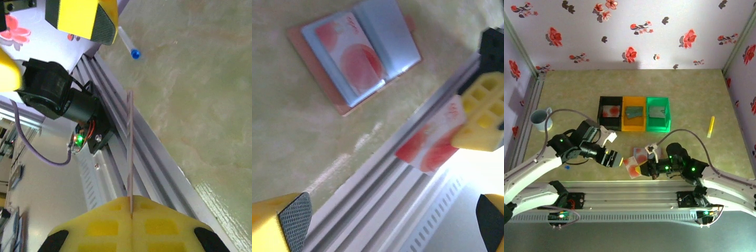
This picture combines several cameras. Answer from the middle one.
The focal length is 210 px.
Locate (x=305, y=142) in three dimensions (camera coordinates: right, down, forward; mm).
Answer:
(-77, 18, 225)

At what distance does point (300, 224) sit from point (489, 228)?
77mm

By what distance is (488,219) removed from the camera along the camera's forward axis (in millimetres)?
79

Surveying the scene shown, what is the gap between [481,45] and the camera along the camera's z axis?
181mm

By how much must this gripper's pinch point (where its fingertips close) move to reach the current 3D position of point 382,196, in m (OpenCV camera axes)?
(-0.001, 0.064, 0.180)

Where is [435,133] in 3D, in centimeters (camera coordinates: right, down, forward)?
(3.9, 0.6, 13.9)

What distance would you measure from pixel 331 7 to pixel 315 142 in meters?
0.16

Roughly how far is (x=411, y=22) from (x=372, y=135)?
0.18 metres

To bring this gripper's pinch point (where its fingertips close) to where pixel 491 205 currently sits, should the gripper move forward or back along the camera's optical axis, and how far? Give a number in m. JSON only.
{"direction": "back", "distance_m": 0.018}

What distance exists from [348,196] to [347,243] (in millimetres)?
56

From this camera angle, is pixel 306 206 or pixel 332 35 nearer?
pixel 306 206

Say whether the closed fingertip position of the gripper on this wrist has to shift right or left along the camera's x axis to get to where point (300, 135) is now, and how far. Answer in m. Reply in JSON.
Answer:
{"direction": "left", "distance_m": 0.088}

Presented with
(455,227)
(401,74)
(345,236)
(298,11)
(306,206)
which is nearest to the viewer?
(306,206)

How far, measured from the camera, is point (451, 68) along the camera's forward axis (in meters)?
0.35

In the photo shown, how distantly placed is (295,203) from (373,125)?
0.622 ft

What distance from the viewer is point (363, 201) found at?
0.26 m

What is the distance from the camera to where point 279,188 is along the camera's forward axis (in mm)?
212

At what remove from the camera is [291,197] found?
8.4 centimetres

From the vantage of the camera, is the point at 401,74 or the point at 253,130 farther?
the point at 401,74

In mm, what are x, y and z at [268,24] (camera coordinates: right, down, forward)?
(-108, -99, 208)

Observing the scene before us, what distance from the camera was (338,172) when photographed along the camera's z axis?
0.796 ft

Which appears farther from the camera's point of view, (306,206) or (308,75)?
(308,75)

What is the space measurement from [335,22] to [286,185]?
0.18m

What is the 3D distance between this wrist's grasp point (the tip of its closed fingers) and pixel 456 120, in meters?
0.08

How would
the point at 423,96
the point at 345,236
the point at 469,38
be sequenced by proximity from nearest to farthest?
the point at 345,236
the point at 423,96
the point at 469,38

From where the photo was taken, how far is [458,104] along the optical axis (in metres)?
0.13

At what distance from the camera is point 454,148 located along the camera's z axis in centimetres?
17.1
